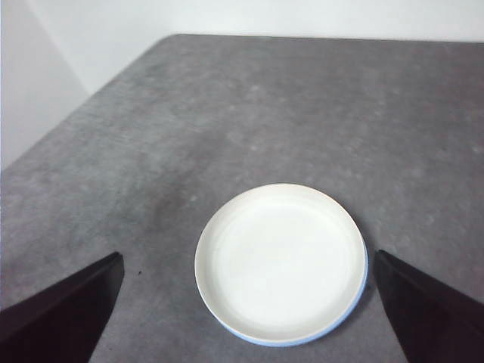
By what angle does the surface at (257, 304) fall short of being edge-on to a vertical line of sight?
about 86 degrees
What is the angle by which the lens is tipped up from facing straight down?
about 44 degrees
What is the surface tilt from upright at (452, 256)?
about 90 degrees
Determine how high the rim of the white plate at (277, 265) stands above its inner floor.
about 2.0 cm
